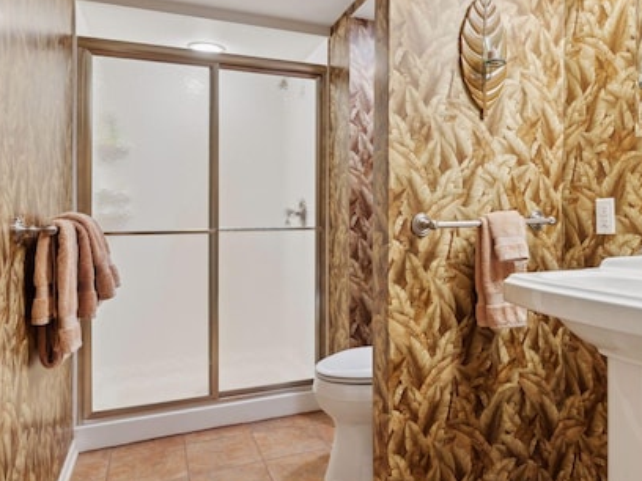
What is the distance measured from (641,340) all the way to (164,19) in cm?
264

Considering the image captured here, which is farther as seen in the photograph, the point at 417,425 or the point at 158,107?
the point at 158,107

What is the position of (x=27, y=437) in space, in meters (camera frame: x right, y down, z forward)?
(-0.89, 0.60, 1.75)

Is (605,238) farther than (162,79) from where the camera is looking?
No

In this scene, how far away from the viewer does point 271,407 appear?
3.03 m

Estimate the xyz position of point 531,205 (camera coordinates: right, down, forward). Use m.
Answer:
(0.82, -0.14, 1.92)

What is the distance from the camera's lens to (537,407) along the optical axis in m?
1.97

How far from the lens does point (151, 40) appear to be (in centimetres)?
296

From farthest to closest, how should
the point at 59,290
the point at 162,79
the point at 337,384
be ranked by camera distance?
the point at 162,79 → the point at 337,384 → the point at 59,290

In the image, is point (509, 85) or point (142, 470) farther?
point (142, 470)

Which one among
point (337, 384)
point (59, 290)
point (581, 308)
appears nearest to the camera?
point (581, 308)

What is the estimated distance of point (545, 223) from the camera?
191 centimetres

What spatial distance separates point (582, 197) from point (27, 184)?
190cm

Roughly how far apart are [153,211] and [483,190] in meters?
1.80

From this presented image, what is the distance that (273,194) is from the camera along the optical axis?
10.1ft

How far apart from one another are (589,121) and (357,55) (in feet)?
4.42

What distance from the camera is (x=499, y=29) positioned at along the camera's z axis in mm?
1808

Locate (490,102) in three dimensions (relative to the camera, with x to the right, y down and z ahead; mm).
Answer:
(620, -504, 1813)

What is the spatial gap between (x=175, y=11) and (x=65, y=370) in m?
1.79

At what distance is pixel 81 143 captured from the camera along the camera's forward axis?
2701mm

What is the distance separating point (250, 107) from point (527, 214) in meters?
1.73

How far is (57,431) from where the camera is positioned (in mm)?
2296

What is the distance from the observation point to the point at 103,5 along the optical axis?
261 centimetres
